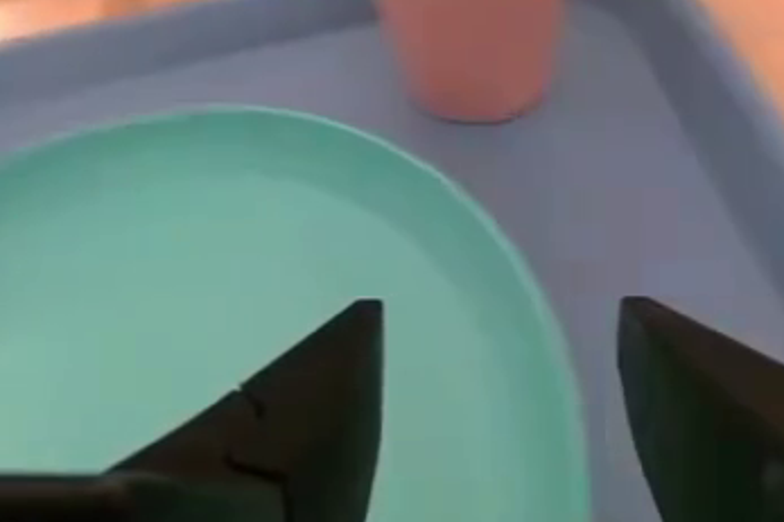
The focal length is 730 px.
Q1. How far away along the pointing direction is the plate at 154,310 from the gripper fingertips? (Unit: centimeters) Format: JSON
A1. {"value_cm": 11.0}

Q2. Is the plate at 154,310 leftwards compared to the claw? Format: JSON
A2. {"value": true}

